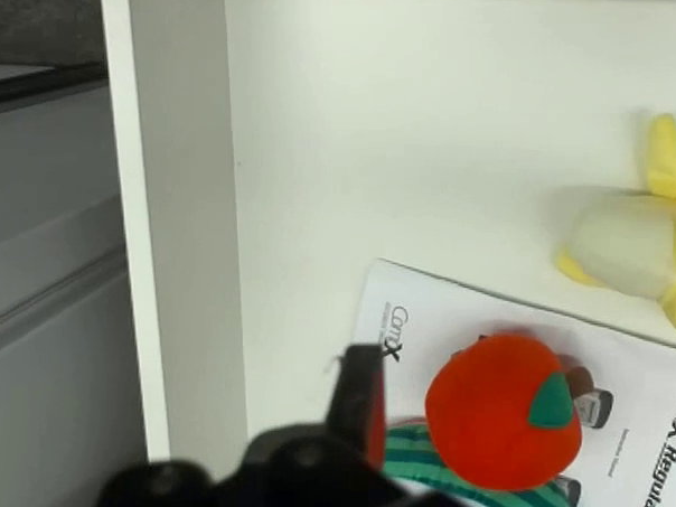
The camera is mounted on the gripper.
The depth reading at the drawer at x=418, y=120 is 45.0cm.
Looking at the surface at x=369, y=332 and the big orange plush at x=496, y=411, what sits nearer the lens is the big orange plush at x=496, y=411.
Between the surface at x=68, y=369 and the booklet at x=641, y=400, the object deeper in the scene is the surface at x=68, y=369.
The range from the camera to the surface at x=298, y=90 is 46.8cm.
